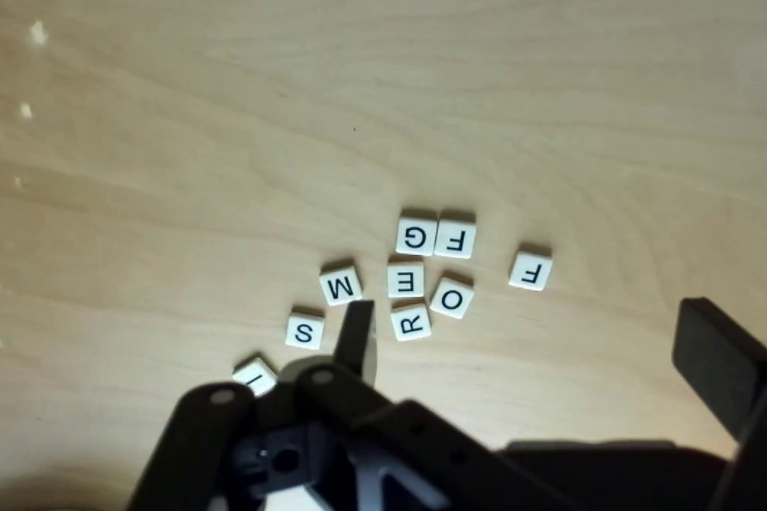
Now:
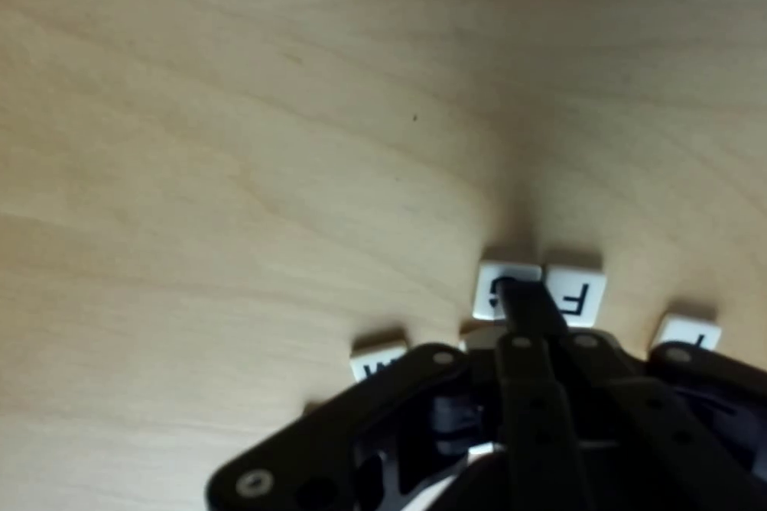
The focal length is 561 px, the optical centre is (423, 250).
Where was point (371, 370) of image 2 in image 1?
[332, 284]
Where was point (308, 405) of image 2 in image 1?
[294, 307]
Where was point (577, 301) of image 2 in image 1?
[459, 242]
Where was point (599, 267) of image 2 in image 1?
[473, 221]
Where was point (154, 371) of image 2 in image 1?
[198, 283]
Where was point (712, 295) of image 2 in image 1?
[546, 239]
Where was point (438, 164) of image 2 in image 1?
[370, 157]
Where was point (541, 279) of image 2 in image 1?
[436, 228]
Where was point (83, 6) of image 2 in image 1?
[161, 65]
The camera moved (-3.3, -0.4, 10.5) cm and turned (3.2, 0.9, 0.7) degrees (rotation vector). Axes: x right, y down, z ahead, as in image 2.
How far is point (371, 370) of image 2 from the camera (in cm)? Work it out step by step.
Match in image 1: (332, 284)
Lens distortion: small
With the camera's turn undone = (332, 284) rotated by (-3.2, -0.9, -0.7) degrees = (323, 317)
Shift in y = 317 - 370 = -53 px
Pixels from centre = 317 - 250 = 67 px
Depth = (focal length * move down - pixels from centre * move ahead) / shift = (561 * (-0.4) - 67 * 10.5) / (-53) = (-224.4 - 703.5) / (-53) = -927.9 / (-53) = 17.5 cm
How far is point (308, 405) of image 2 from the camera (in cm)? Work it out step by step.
Match in image 1: (294, 307)
Lens distortion: small
With the camera's turn undone = (294, 307) rotated by (-3.2, -0.9, -0.7) degrees = (285, 341)
Shift in y = 341 - 405 = -64 px
Pixels from centre = 341 - 250 = 91 px
Depth = (focal length * move down - pixels from centre * move ahead) / shift = (561 * (-0.4) - 91 * 10.5) / (-64) = (-224.4 - 955.5) / (-64) = -1179.9 / (-64) = 18.4 cm
